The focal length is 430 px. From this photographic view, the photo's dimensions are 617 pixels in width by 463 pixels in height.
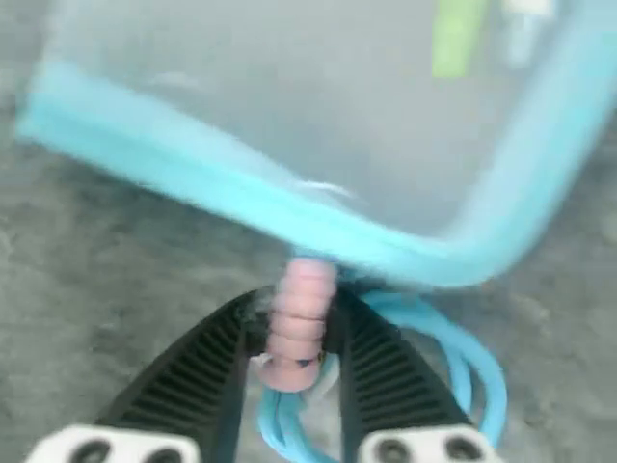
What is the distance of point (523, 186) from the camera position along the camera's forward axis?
4.82 inches

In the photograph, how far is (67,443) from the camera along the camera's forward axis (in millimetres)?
71

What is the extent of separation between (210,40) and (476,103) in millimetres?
75

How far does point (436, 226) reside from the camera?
0.125 m

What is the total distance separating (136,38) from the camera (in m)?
0.121

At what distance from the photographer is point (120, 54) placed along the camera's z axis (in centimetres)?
12.2

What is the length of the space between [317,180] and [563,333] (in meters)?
0.087

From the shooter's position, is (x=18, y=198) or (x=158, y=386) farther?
(x=18, y=198)

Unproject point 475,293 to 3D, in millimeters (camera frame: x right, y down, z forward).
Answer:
(47, 18, 130)

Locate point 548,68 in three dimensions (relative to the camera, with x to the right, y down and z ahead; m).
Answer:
(0.062, -0.044, 0.117)

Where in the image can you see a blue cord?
(463, 370)

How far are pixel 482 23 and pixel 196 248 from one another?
102 mm

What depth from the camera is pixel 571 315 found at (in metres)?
0.130

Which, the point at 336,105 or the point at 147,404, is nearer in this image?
the point at 147,404

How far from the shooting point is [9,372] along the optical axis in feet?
0.466

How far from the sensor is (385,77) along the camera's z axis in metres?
0.120

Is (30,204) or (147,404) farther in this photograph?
(30,204)

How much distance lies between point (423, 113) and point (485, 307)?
6.0cm
